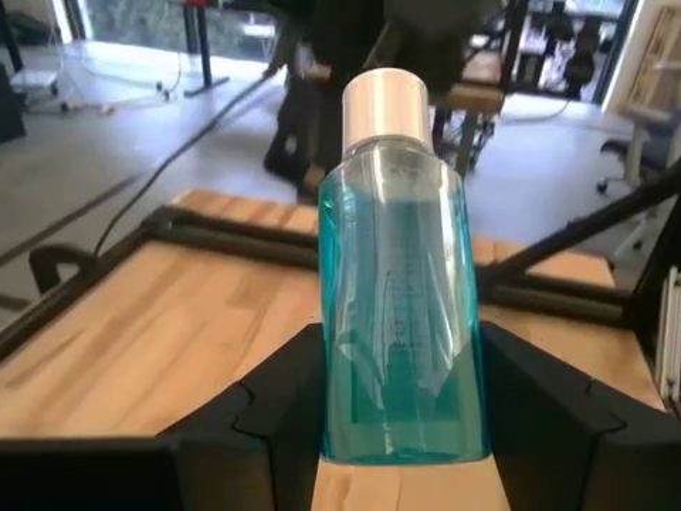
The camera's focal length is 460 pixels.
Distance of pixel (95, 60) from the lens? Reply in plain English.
In this image, the depth of pixel (95, 60) is roughly 494.1 centimeters.
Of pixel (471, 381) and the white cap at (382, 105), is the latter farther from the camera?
yes
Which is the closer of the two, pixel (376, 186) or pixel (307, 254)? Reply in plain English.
Between pixel (376, 186) and pixel (307, 254), the one more in the foreground is pixel (376, 186).
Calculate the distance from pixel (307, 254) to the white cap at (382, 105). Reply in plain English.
The direct distance between pixel (307, 254) and the white cap at (382, 105) works out to 59.6 centimeters.
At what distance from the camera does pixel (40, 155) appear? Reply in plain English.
From the viewpoint of this photo, pixel (40, 155) is 314.5 centimeters away.
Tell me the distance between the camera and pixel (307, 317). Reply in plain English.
The camera's distance to pixel (307, 317) comes out to 60.1 centimeters.
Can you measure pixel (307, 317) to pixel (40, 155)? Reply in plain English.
The actual distance between pixel (307, 317) and pixel (40, 155) is close to 329.7 centimeters.
